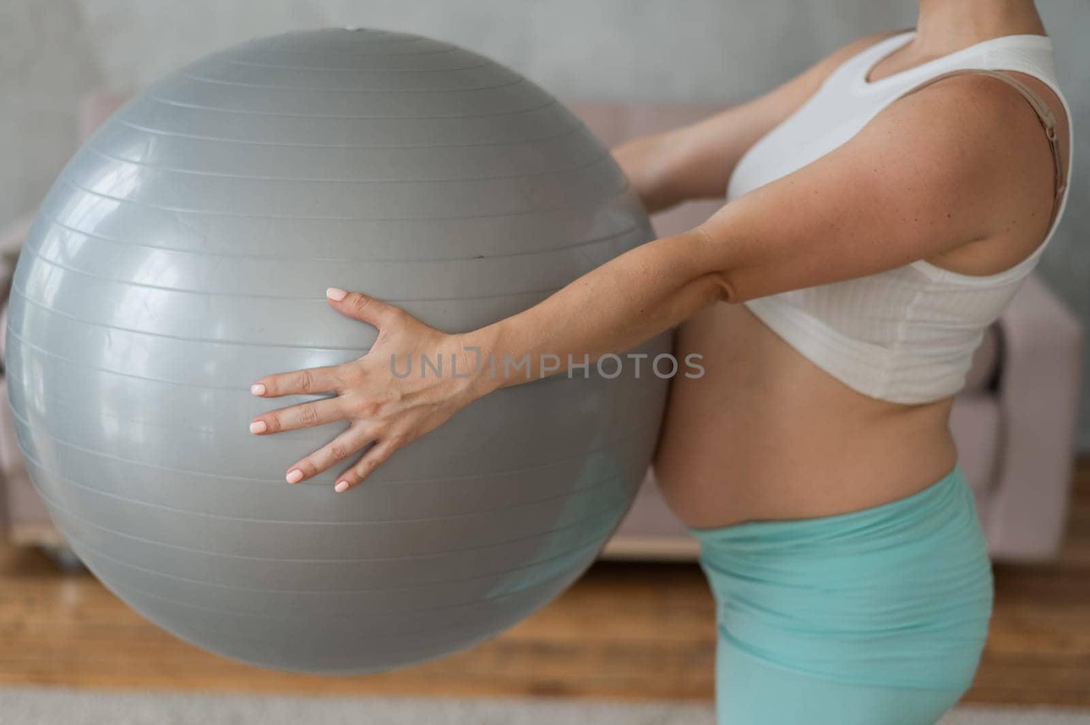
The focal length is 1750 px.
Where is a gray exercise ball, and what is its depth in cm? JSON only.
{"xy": [246, 302], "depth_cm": 156.1}
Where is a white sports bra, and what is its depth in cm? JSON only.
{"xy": [913, 297], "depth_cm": 175.6}
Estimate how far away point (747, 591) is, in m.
1.943
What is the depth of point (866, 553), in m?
1.859
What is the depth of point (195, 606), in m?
1.688
